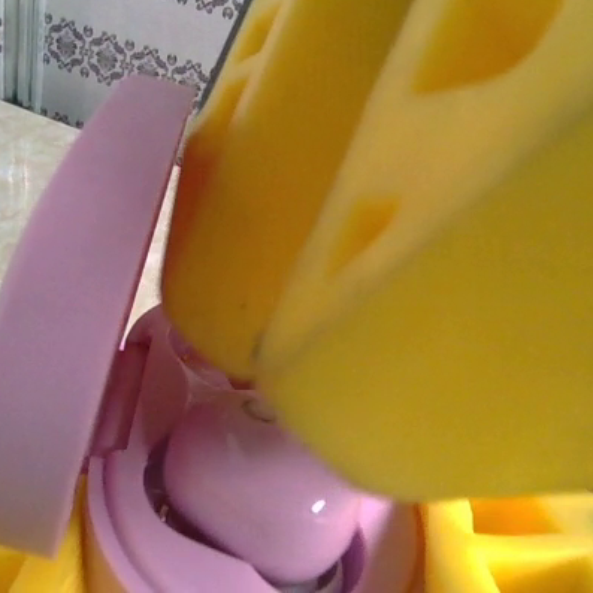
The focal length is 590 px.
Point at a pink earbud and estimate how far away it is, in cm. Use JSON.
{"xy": [248, 495], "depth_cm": 5.8}
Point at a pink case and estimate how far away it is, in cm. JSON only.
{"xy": [124, 536], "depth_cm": 6.4}
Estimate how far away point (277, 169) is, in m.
0.066
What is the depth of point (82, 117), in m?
0.830
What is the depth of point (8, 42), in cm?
77.4
